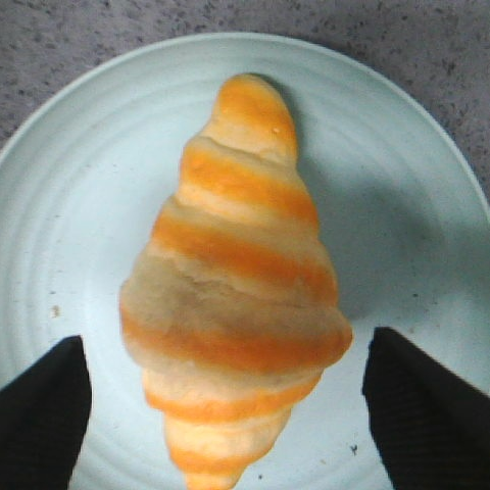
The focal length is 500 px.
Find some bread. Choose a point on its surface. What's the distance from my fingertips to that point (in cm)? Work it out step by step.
Where the fingertips would meet: pixel (234, 369), depth ≈ 11.7 cm
Bread: pixel (233, 324), depth ≈ 16.1 cm
Forward = object depth − fingertip depth = 16.1 − 11.7 = 4.4 cm
Right of the fingertips ≈ 0.0 cm
Down from the fingertips ≈ -0.3 cm
Distance = √(forward² + right² + down²) = √(4.4² + 0.0² + (-0.3)²) = 4.4 cm
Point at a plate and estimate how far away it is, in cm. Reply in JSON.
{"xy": [67, 201], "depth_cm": 20.3}
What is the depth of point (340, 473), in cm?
20.8
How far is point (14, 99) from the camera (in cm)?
20.7
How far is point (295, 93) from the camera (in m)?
0.198
